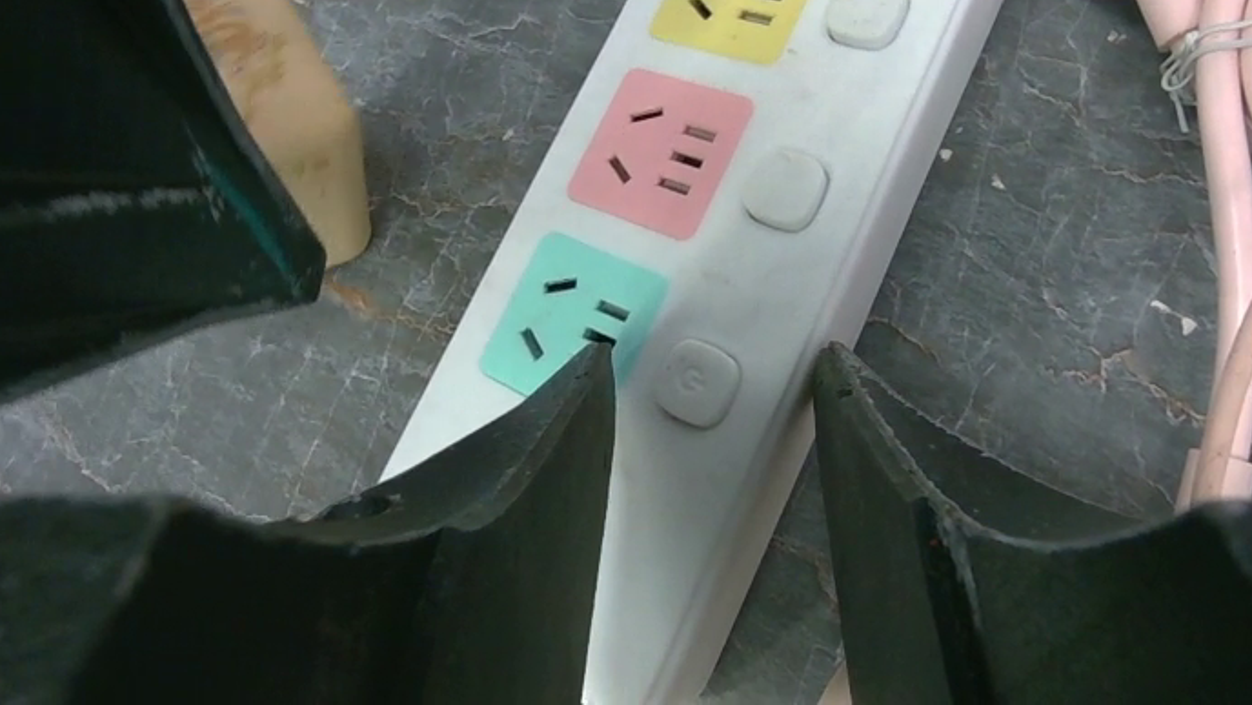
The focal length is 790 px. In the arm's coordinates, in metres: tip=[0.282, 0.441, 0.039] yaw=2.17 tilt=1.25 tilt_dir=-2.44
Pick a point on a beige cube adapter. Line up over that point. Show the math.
Beige cube adapter: pixel (279, 77)
Going straight down, the gripper lands at: (715, 359)
Offset right in the image ≈ -0.105 m
Offset up in the image ≈ 0.073 m
Image right, in the arm's axes = (cos(yaw), sin(yaw)) = (cos(2.17), sin(2.17)) = (-0.564, 0.826)
Image up, in the arm's axes = (-sin(yaw), cos(yaw)) = (-0.826, -0.564)
Move = offset right × image right + offset up × image up = -0.105 × (-0.564, 0.826) + 0.073 × (-0.826, -0.564) = (-0.001, -0.128) m
Goal = tip + move = (0.282, 0.441) + (-0.001, -0.128) = (0.281, 0.313) m
Length of the move = √((-0.001)² + (-0.128)²) = 0.128 m
Lined up before moving (within 0.02 m)? 0.128 ≥ 0.02, so no
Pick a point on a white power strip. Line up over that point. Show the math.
White power strip: pixel (701, 241)
Going straight down, the gripper lands at: (715, 359)
Offset right in the image ≈ -0.003 m
Offset up in the image ≈ 0.024 m
Image right, in the arm's axes = (cos(yaw), sin(yaw)) = (cos(2.17), sin(2.17)) = (-0.564, 0.826)
Image up, in the arm's axes = (-sin(yaw), cos(yaw)) = (-0.826, -0.564)
Move = offset right × image right + offset up × image up = -0.003 × (-0.564, 0.826) + 0.024 × (-0.826, -0.564) = (-0.018, -0.016) m
Goal = tip + move = (0.282, 0.441) + (-0.018, -0.016) = (0.264, 0.425) m
Length of the move = √((-0.018)² + (-0.016)²) = 0.024 m
Lined up before moving (within 0.02 m)? 0.024 ≥ 0.02, so no
